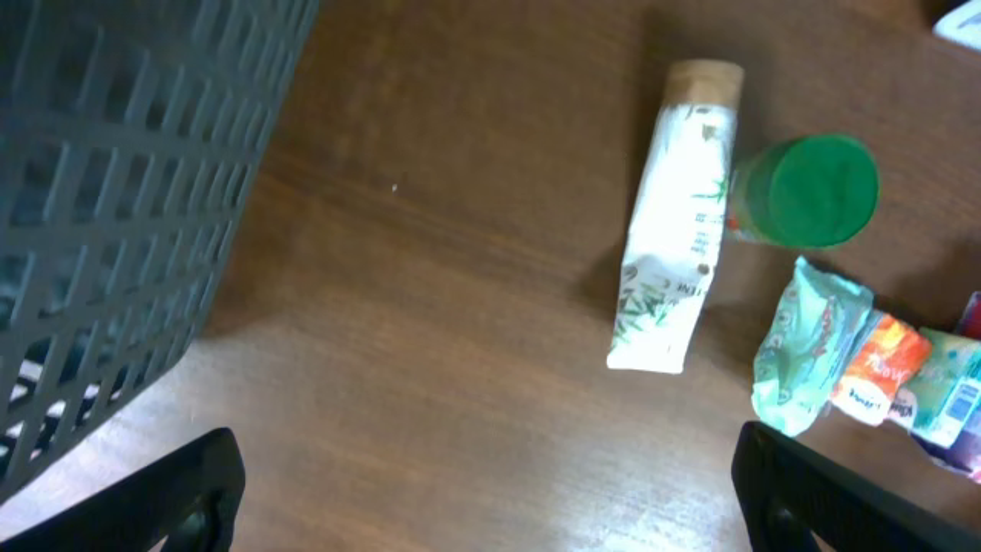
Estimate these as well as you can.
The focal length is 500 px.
Pushing the grey basket located at 144,83 from its left side in the image, would it travel toward the edge or the middle of the photo?
the middle
Would cropping away the left half of this picture keep the part of the grey basket located at 144,83 in view?
no
